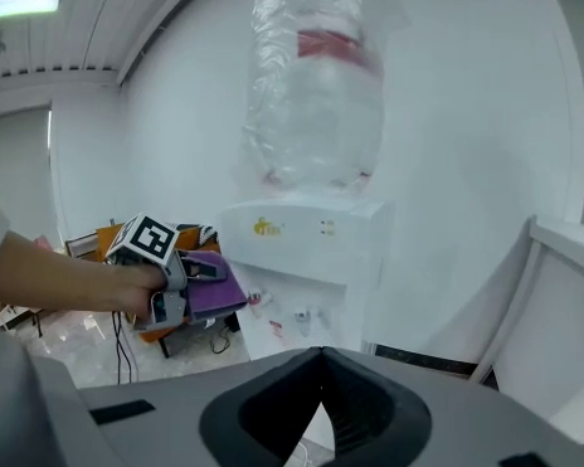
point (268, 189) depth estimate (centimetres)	36.0
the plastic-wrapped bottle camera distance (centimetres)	24.8
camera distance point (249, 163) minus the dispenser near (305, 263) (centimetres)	9.0
